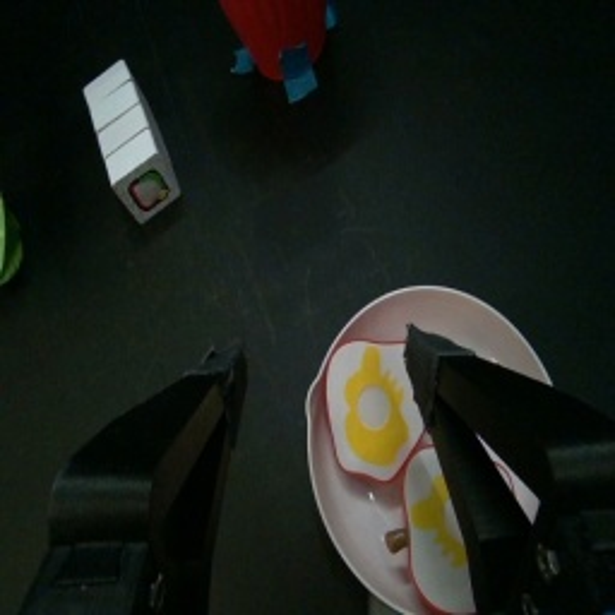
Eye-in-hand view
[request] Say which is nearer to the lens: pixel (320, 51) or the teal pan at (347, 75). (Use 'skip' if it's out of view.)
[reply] skip
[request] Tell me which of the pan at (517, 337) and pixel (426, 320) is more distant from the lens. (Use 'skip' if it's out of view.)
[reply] pixel (426, 320)
